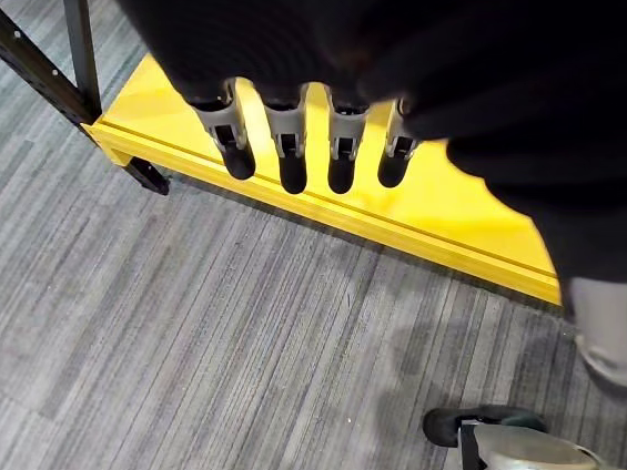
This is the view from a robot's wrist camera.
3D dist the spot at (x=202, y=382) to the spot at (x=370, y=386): 272 millimetres
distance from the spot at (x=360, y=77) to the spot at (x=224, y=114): 62 millimetres
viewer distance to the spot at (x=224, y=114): 113 millimetres
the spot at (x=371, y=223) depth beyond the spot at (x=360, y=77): 350 millimetres
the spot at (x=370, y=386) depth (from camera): 530 millimetres
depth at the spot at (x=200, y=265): 631 millimetres
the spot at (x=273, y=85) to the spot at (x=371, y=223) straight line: 347 millimetres
